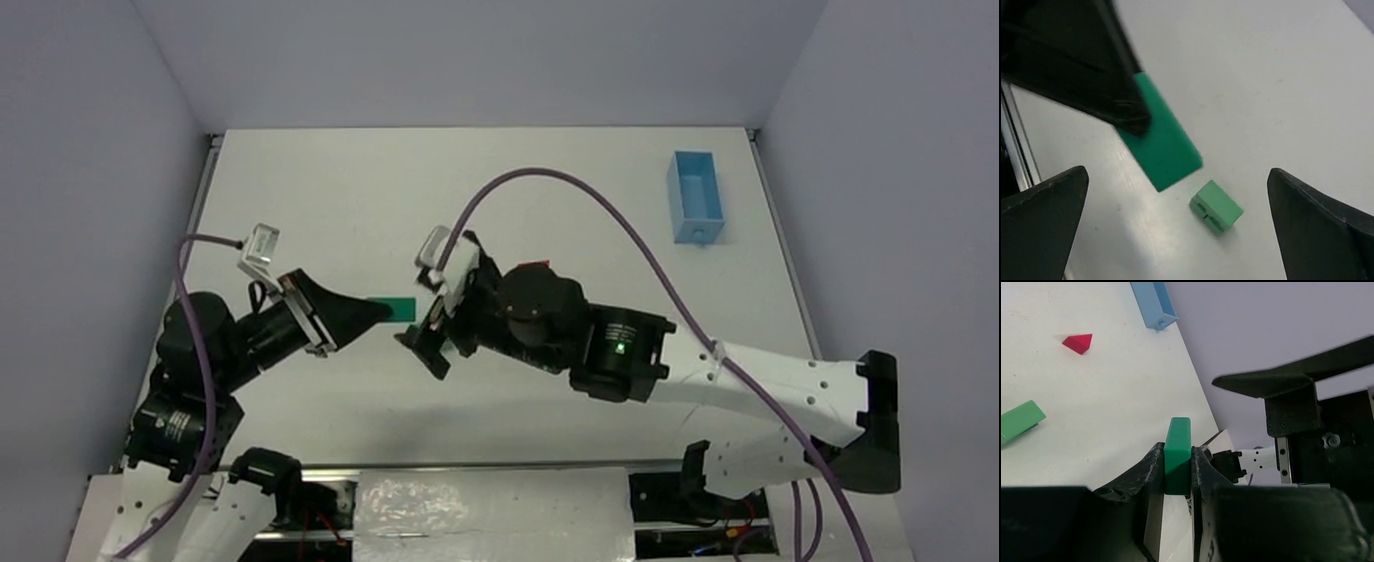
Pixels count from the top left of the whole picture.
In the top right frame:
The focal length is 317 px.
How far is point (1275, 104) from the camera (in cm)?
54.9
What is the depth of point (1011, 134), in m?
0.464
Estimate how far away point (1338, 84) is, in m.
0.587
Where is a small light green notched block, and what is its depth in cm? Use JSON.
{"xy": [1216, 207], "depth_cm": 39.9}
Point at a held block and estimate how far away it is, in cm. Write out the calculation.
Position in the image: (1162, 139)
Edges: (1127, 147), (1175, 116)
Apparent size = sqrt((1175 - 1127)**2 + (147 - 116)**2) = 57 px
Real size ~ 3.2 cm
Depth = focal length * real size / apparent size = 317 * 3.2 / 57 = 17.8 cm
